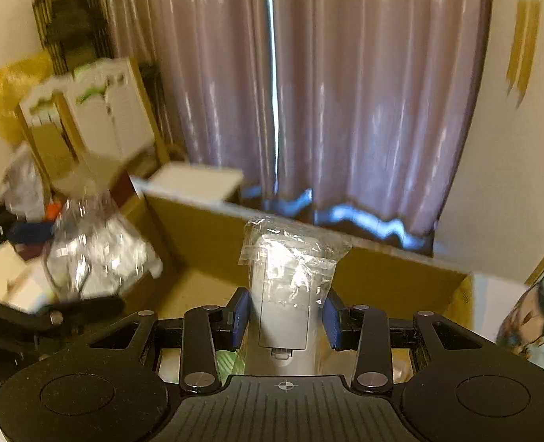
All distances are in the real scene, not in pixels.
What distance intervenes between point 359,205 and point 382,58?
2.450ft

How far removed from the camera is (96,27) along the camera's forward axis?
4.165 feet

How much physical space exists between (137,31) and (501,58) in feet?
5.550

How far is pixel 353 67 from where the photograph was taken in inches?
39.84

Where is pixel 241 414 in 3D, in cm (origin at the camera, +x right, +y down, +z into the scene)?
(-0.6, 3.7, 4.8)

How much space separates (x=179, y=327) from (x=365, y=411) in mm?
64

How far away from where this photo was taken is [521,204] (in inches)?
16.10

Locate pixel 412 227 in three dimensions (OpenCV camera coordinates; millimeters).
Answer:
(681, 32, 1319)

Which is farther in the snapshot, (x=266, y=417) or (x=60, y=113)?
(x=60, y=113)

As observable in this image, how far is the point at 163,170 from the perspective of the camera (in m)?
1.202

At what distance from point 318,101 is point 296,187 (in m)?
0.486

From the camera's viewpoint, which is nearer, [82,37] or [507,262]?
[507,262]

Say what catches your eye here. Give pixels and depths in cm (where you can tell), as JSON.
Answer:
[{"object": "clear plastic bag", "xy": [286, 290]}, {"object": "cardboard box", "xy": [385, 275], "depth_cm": 22.8}, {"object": "wrapped rack", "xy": [97, 251], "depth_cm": 16.4}]

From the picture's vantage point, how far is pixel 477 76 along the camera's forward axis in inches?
29.24

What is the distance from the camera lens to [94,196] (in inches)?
7.42

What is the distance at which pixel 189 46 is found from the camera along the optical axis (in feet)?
3.873

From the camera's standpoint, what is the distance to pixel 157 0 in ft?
3.504

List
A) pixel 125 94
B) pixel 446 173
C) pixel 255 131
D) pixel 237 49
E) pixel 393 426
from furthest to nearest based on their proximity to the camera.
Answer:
pixel 255 131 > pixel 237 49 > pixel 446 173 > pixel 125 94 > pixel 393 426
